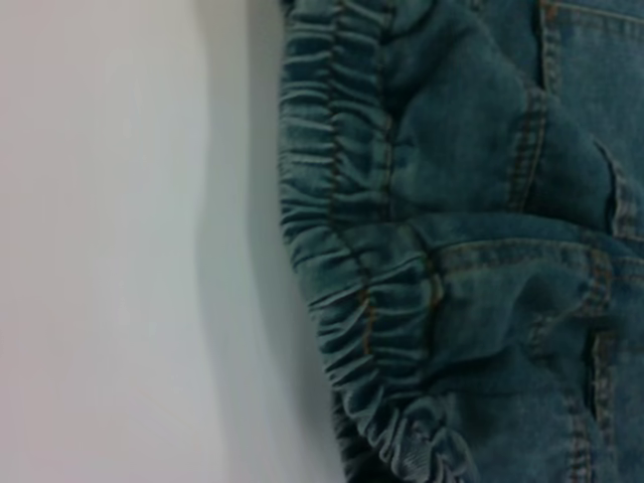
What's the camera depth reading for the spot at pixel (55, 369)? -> 16.9 centimetres
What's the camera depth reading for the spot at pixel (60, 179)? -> 17.6 centimetres
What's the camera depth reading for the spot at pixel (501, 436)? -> 21.9 centimetres
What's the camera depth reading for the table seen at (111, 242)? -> 18.0 centimetres
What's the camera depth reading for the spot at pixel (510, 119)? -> 23.4 centimetres
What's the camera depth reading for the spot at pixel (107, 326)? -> 17.6 centimetres
